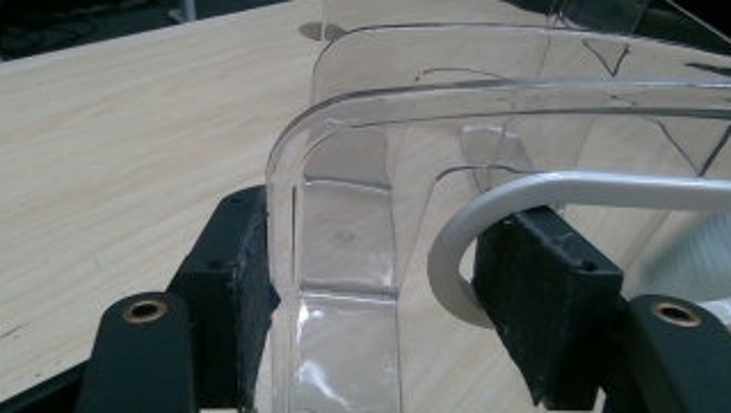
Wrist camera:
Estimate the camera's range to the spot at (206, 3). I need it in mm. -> 2238
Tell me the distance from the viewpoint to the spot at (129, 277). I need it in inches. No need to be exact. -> 9
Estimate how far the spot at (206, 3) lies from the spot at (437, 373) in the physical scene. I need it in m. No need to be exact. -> 2.40
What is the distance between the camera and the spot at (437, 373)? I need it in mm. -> 206
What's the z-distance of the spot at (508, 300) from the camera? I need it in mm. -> 91
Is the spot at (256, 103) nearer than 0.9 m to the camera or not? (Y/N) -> Y
